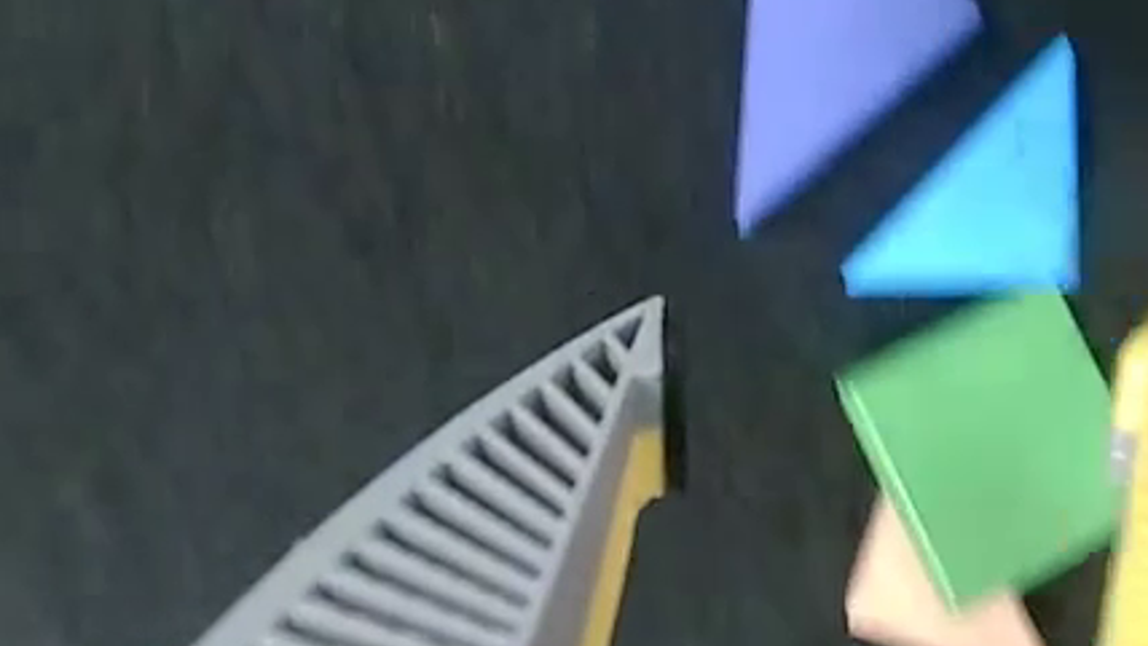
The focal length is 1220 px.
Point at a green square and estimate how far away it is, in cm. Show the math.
Location: (985, 414)
Edges: (937, 324), (1059, 568)
Size in the image = sqrt((1059 - 937)^2 + (568 - 324)^2) = 273 px
Physical size ≈ 3.6 cm
Distance from the camera = focal length * physical size / size in the image = 1220 * 3.6 / 273 = 16.1 cm
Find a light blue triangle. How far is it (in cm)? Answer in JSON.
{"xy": [985, 226], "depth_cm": 17.3}
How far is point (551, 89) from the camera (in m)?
0.19
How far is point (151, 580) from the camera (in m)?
0.20
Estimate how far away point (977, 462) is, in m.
0.16
